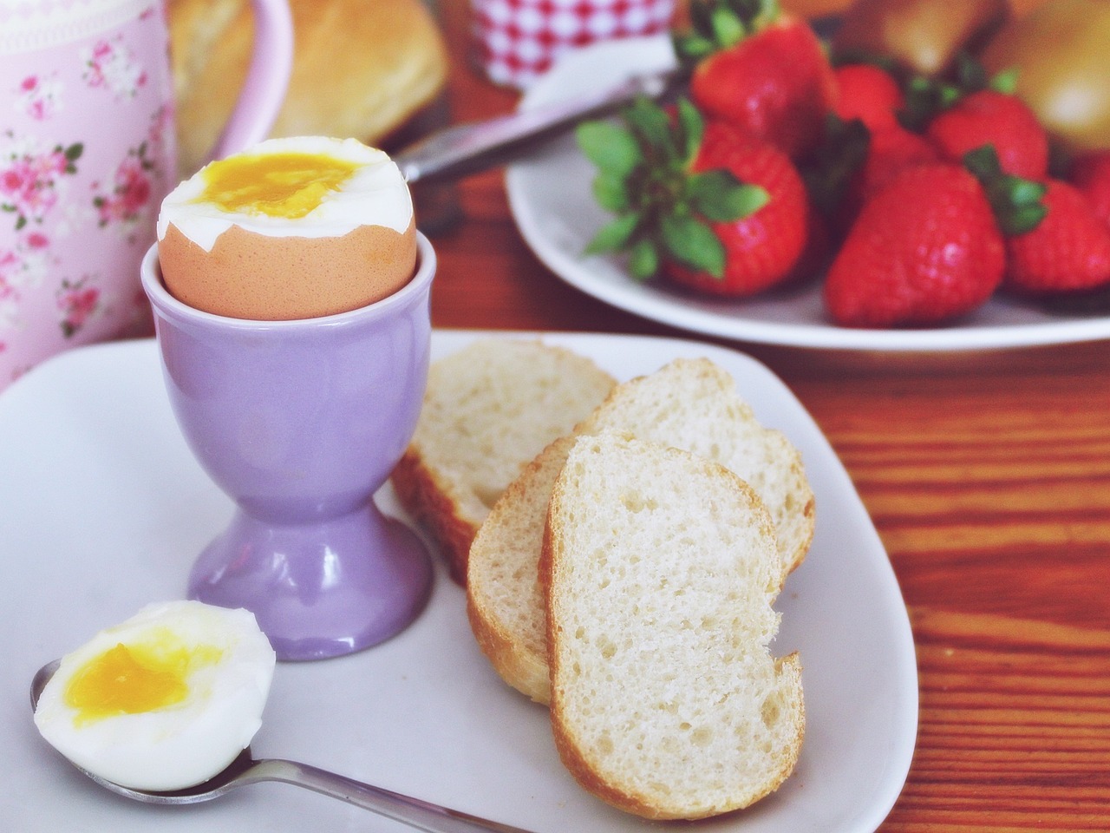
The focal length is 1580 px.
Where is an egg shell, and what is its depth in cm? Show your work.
Pixel: (286, 271)
Edge pixels: (162, 276), (415, 266)
Apparent span = sqrt((415 - 162)**2 + (276 - 266)**2) = 253 px
Actual span ~ 4.3 cm
Depth = focal length * actual span / apparent span = 1580 * 4.3 / 253 = 26.9 cm
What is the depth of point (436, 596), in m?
0.323
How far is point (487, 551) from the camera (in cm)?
30.4
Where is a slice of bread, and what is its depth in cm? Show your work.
Pixel: (666, 631)
Edge pixels: (630, 441), (700, 817)
Apparent span = sqrt((700 - 630)**2 + (817 - 441)**2) = 382 px
Actual span ~ 6.8 cm
Depth = focal length * actual span / apparent span = 1580 * 6.8 / 382 = 28.1 cm
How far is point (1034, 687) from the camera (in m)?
0.304
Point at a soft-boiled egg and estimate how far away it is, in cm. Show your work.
Pixel: (289, 230)
Edge pixels: (158, 248), (413, 214)
Apparent span = sqrt((413 - 158)**2 + (248 - 214)**2) = 257 px
Actual span ~ 4.4 cm
Depth = focal length * actual span / apparent span = 1580 * 4.4 / 257 = 27.1 cm
